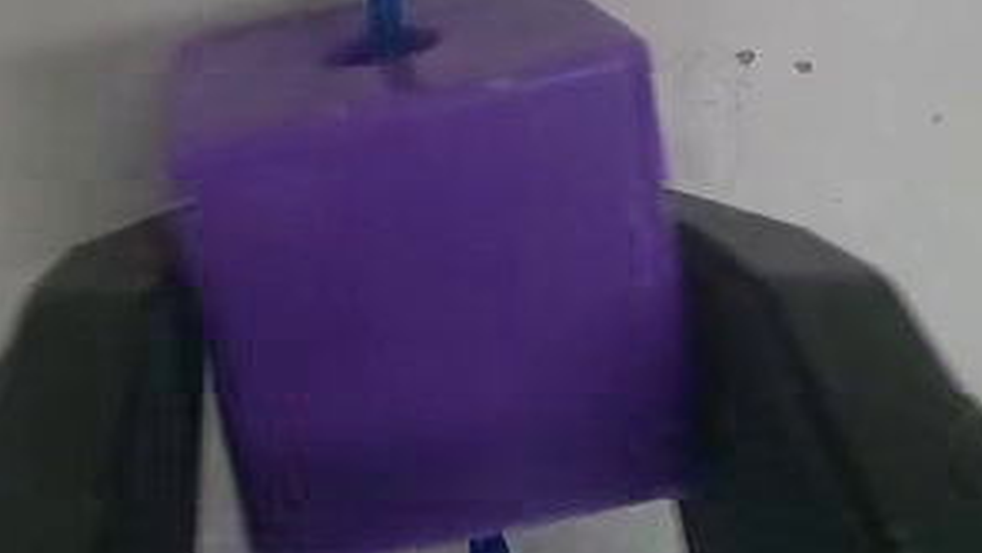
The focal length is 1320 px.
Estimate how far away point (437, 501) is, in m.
0.084
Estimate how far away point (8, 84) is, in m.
0.106
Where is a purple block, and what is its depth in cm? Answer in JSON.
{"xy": [431, 251], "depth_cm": 8.0}
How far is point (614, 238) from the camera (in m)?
0.080
